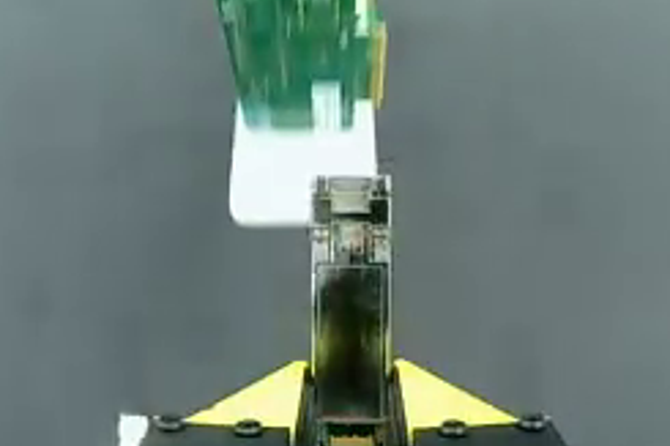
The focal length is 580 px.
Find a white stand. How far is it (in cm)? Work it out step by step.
Pixel: (280, 162)
Opposite edges: (234, 168), (376, 162)
Size in pixels = √((376 - 234)² + (168 - 162)²) = 142 px
True size ≈ 8.0 cm
Distance = focal length × true size / size in pixels = 580 × 8.0 / 142 = 32.7 cm
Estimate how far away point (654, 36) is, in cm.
39.5
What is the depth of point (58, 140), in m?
0.330
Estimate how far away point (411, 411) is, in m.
0.101
